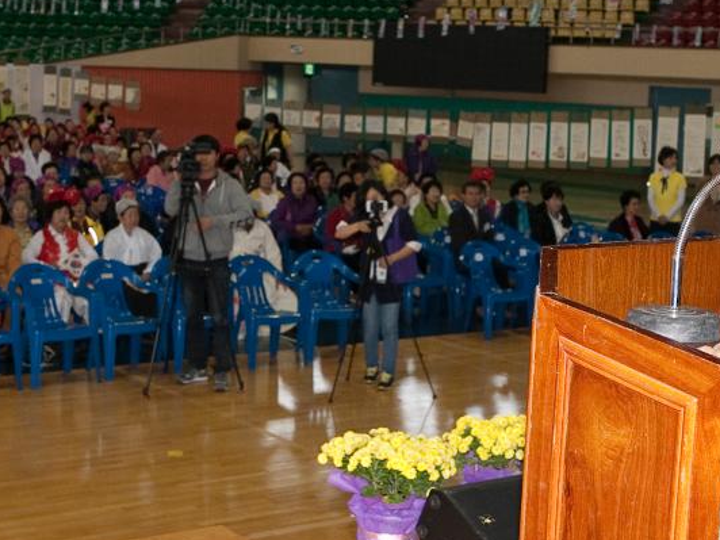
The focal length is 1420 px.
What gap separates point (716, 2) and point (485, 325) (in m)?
15.2

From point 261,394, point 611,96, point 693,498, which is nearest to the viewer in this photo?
point 693,498

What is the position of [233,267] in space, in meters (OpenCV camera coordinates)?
(-0.86, -0.02, 9.66)

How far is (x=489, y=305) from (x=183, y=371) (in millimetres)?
2781

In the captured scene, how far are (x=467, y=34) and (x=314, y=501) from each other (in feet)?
58.5

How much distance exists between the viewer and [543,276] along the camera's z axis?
2.37 meters

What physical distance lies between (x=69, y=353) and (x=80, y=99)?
15.6 metres

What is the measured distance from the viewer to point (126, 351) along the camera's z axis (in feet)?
32.7

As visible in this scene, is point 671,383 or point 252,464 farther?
point 252,464

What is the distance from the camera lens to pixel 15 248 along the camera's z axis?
948 centimetres

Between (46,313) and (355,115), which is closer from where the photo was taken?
(46,313)

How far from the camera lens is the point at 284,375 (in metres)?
9.44

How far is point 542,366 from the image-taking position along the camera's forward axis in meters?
2.19

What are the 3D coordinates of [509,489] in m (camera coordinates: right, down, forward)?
(0.48, 0.70, 4.53)

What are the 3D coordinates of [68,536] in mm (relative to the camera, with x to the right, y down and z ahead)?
(-1222, 1118, 5958)

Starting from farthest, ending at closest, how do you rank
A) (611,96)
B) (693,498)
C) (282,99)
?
(282,99) > (611,96) > (693,498)

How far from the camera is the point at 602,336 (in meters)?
2.04

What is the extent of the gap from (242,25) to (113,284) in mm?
19078

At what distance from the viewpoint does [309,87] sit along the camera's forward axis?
28.1 meters

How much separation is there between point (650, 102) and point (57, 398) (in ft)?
52.8

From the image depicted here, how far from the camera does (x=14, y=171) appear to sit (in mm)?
14239

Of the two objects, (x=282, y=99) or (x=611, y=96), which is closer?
(x=611, y=96)

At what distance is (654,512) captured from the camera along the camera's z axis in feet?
6.42
